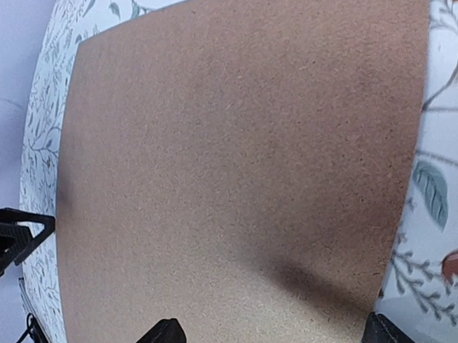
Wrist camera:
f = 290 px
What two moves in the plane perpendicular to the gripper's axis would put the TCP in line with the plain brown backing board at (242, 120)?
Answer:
0.012 metres to the left and 0.061 metres up in the gripper's frame.
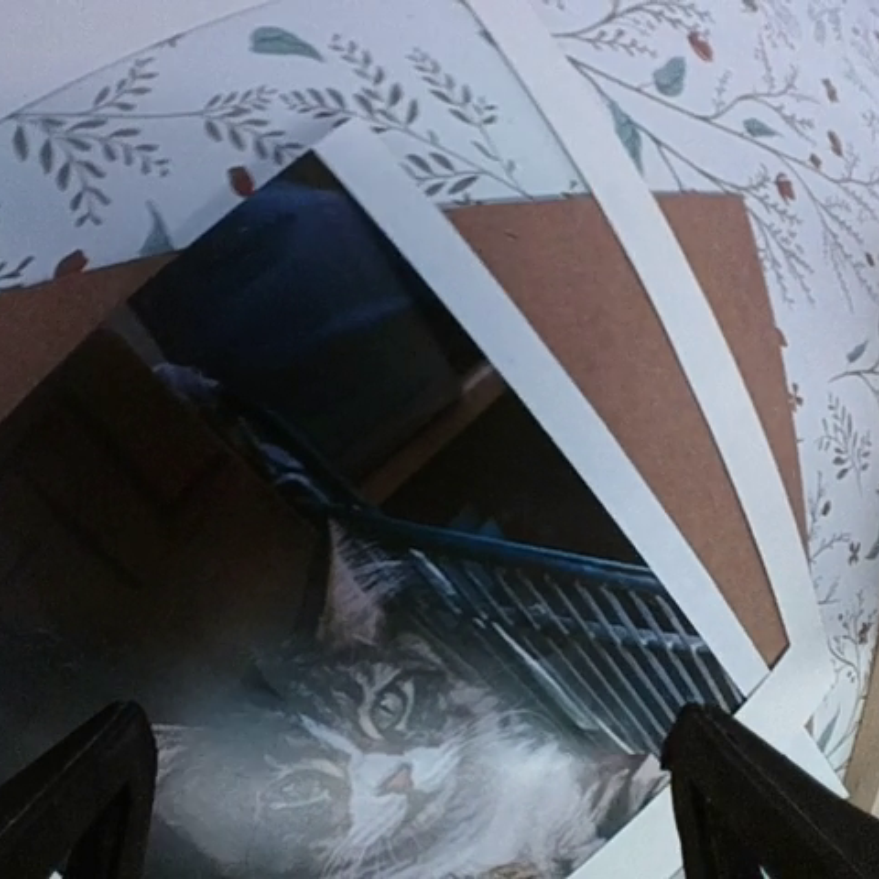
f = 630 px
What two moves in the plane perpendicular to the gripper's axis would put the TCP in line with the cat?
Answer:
0.011 metres to the left and 0.068 metres down in the gripper's frame.
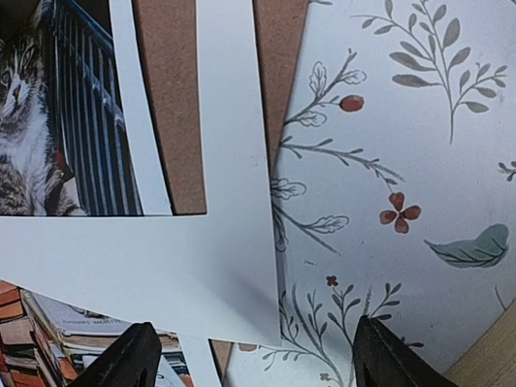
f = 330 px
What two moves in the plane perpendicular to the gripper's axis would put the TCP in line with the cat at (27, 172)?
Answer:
0.140 metres to the left and 0.012 metres up in the gripper's frame.
